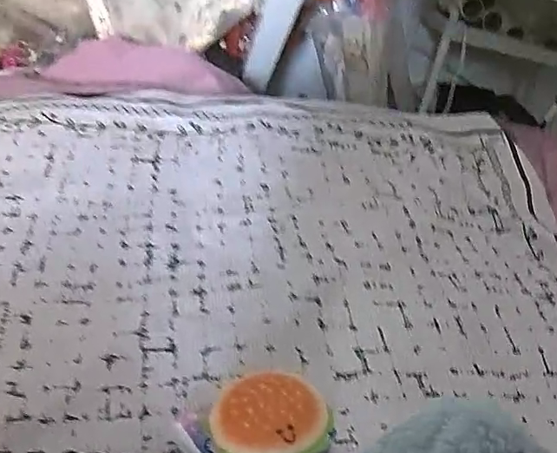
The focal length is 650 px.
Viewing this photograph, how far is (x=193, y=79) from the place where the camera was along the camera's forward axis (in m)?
0.797

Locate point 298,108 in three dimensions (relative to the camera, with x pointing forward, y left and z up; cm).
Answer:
(72.0, -1.9, 13.4)

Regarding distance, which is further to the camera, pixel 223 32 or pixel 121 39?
pixel 223 32

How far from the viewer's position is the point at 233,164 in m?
0.604

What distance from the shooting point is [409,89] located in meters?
1.128

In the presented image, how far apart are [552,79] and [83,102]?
0.881 metres

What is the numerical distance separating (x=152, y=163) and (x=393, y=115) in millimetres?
303

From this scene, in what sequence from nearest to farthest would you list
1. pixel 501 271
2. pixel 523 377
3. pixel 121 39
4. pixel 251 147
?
pixel 523 377
pixel 501 271
pixel 251 147
pixel 121 39

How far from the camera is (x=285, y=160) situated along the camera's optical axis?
0.622 metres

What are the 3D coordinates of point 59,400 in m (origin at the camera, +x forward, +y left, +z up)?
(0.355, 0.131, -0.095)

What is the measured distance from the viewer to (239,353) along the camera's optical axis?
1.291ft

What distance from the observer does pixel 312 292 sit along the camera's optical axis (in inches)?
17.88

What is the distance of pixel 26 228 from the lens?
49.6 cm

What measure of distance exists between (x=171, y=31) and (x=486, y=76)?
2.191ft

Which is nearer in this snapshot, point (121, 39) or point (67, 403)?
point (67, 403)

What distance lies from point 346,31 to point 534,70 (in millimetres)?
399

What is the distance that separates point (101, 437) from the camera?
1.111 ft

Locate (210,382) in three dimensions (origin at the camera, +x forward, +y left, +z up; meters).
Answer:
(0.375, 0.041, -0.091)

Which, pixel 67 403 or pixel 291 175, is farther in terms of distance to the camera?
pixel 291 175

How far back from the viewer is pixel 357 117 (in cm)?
72.0

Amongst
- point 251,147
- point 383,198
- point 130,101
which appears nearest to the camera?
point 383,198

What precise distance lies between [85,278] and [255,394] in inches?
8.02

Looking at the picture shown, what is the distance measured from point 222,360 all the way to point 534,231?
366mm
